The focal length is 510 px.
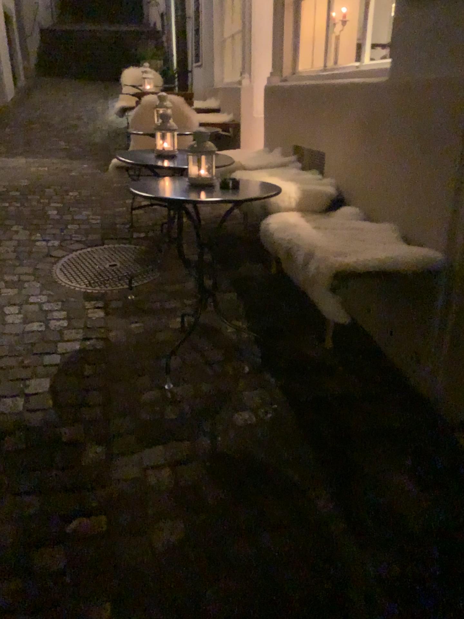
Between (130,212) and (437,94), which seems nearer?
(437,94)

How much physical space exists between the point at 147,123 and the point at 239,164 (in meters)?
0.97

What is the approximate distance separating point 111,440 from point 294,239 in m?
1.04

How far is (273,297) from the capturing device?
2.73 metres

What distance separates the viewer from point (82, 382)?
212cm

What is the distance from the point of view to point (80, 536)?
4.78 feet

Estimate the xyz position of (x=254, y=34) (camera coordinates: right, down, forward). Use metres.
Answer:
(0.18, -2.17, 4.10)

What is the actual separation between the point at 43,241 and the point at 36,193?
40.7 inches

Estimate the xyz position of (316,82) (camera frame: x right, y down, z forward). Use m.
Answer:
(0.46, -1.18, 2.73)

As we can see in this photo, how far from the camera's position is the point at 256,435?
182 cm

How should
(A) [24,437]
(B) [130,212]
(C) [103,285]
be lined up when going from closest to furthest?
(A) [24,437]
(C) [103,285]
(B) [130,212]

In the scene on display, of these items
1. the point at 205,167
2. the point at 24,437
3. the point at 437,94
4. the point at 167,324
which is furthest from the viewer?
the point at 167,324

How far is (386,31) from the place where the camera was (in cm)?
239

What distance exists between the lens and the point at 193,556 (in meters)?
1.42

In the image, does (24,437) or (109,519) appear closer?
(109,519)

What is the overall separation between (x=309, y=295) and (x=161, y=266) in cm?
154

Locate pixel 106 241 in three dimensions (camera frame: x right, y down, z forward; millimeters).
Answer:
(-877, -428, 3580)

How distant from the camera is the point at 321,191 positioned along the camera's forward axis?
250 centimetres

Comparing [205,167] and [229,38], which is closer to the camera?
[205,167]

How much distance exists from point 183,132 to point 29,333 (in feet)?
5.02

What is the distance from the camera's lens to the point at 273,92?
3426 mm

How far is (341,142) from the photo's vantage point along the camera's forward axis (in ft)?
8.12

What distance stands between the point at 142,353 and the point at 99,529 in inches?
37.0
